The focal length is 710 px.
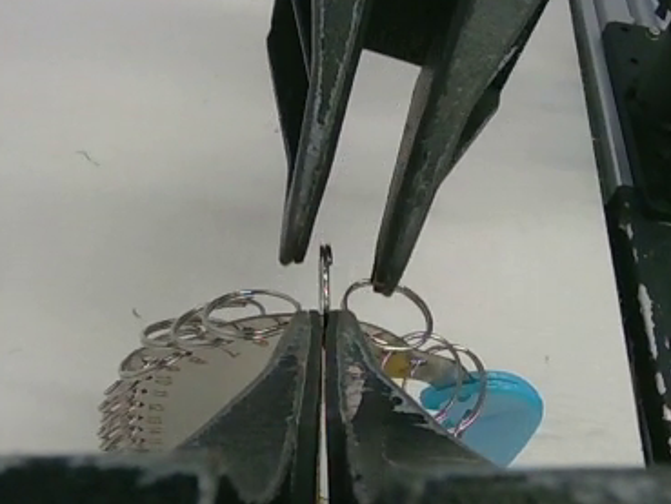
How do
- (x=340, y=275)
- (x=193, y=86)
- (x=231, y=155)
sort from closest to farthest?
1. (x=340, y=275)
2. (x=231, y=155)
3. (x=193, y=86)

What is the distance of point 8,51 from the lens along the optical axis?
1.480 feet

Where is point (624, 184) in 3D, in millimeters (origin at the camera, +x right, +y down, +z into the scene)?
(181, -42, 443)

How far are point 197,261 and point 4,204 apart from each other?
109 millimetres

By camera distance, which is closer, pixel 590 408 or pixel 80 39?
pixel 590 408

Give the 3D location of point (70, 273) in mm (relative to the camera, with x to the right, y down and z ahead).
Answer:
(-133, 11, 355)

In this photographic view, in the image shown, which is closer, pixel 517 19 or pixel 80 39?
pixel 517 19

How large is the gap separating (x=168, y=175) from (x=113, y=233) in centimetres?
5.0

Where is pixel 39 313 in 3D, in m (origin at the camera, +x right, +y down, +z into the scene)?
(-0.142, 0.029, 0.339)

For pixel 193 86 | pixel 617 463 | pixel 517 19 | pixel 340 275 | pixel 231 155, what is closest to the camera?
pixel 517 19

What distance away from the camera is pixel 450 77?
0.142 metres

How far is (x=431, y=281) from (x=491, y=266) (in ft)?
0.123

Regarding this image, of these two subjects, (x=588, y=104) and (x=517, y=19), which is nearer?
(x=517, y=19)

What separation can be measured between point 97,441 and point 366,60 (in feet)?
1.014

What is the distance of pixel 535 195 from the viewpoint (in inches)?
17.02

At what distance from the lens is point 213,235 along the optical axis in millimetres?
380

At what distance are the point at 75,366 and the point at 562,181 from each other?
303 millimetres

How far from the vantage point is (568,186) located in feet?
1.445

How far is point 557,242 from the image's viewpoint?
0.411 meters

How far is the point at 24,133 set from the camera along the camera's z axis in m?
0.409

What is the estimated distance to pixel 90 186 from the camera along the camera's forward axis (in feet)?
1.280

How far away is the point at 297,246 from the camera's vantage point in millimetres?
150

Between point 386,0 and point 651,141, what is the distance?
0.338 m
